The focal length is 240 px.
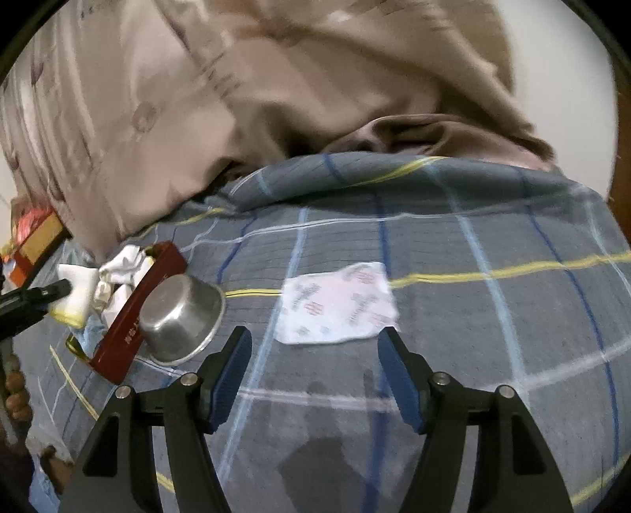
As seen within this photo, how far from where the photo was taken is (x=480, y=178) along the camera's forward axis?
0.694ft

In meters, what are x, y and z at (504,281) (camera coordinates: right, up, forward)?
(0.175, -0.013, 0.173)

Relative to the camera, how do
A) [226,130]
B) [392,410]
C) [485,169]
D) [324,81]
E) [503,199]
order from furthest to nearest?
[226,130]
[324,81]
[503,199]
[485,169]
[392,410]

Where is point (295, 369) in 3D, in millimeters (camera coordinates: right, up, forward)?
(-14, -80, 179)

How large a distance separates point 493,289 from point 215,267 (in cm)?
33.3

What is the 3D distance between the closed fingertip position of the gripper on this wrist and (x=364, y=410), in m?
0.068

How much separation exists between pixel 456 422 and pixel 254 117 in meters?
0.336

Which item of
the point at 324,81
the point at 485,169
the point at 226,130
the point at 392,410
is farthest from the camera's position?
the point at 226,130

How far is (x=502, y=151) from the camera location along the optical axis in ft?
0.758

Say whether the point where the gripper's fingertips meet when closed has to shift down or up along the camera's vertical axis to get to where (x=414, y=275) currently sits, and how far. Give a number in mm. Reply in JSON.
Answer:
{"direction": "up", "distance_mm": 30}

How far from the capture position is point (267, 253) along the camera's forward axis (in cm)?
31.1

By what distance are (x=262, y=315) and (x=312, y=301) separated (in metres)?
0.058

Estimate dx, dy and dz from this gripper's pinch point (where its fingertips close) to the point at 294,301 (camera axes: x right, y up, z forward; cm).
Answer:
(-1.9, 0.6, 8.8)

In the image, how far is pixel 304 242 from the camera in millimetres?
302

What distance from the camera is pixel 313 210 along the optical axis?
0.335 meters

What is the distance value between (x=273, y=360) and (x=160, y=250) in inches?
11.66

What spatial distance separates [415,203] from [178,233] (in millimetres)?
454

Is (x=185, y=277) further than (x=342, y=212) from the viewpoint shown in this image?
No

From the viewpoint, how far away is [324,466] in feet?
0.383

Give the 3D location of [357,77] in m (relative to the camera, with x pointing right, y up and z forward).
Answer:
(0.070, 0.306, 0.296)

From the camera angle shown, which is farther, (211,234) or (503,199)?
(211,234)

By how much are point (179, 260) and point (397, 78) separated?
46.1 cm

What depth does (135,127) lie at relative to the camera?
1.222 feet

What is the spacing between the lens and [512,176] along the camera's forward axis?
191mm

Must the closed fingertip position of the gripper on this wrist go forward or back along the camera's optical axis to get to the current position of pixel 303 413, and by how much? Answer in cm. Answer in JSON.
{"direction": "forward", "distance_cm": 2.1}

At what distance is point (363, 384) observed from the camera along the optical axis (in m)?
0.156

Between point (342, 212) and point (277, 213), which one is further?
point (277, 213)
